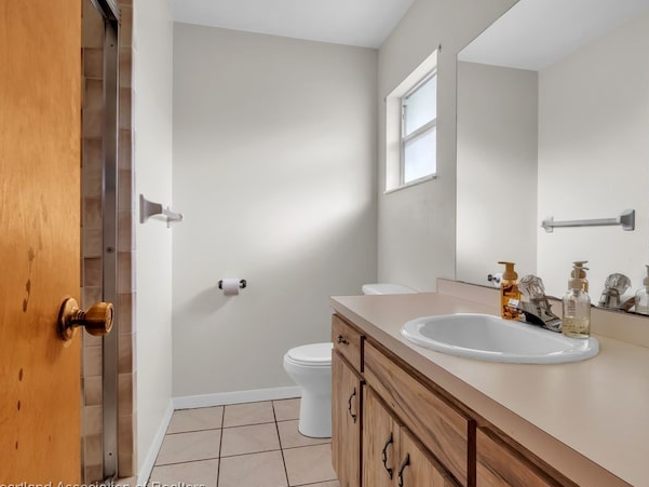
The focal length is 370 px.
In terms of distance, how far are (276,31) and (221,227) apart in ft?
4.49

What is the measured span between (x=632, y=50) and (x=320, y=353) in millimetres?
1815

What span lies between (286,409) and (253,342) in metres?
0.49

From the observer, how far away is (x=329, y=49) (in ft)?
8.62

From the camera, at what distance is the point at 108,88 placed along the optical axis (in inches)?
57.5

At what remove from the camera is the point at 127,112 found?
148cm

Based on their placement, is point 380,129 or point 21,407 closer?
point 21,407

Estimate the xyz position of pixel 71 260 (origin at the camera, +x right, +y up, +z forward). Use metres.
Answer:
(-0.45, -0.03, 0.67)

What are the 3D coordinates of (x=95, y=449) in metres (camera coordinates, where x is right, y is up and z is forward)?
(-0.90, -0.81, 1.47)

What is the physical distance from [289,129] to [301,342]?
4.92ft

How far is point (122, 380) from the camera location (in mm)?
1485

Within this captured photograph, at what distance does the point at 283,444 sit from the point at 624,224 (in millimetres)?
1828

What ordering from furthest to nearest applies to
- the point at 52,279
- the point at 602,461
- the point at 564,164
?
the point at 564,164 > the point at 52,279 > the point at 602,461

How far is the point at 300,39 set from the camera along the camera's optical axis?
258 cm

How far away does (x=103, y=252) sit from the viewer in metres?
1.45

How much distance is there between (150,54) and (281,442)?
2.10 m

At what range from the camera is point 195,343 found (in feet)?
8.02

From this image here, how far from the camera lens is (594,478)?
425 millimetres

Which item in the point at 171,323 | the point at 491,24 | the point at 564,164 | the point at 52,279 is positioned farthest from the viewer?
the point at 171,323

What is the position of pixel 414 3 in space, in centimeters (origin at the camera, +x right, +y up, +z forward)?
(53, 140, 215)

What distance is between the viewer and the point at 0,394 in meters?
0.44

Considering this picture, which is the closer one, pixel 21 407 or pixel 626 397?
pixel 21 407
